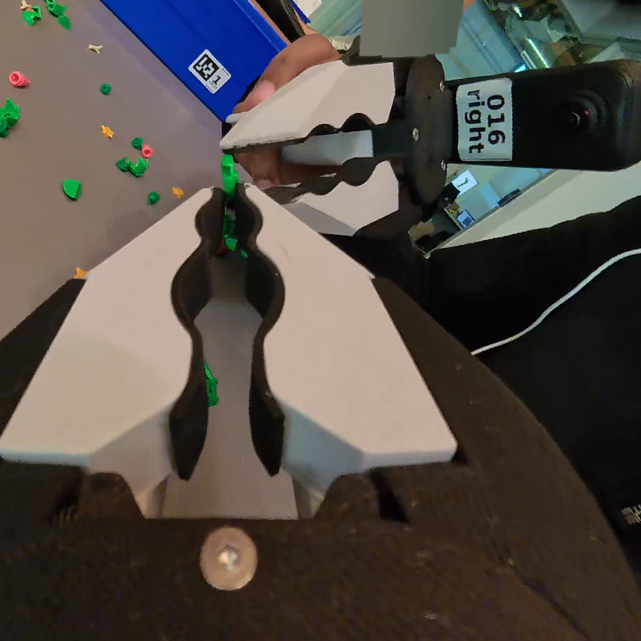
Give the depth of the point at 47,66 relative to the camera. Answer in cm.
The depth is 26.7 cm.
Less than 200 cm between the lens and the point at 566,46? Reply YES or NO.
NO.
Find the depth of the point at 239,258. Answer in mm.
I'd say 355 mm.
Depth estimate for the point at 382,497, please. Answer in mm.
68 mm, roughly.
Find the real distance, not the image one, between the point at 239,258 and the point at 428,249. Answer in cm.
441.5 cm or so.
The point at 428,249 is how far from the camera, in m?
Roughly 4.603 m.
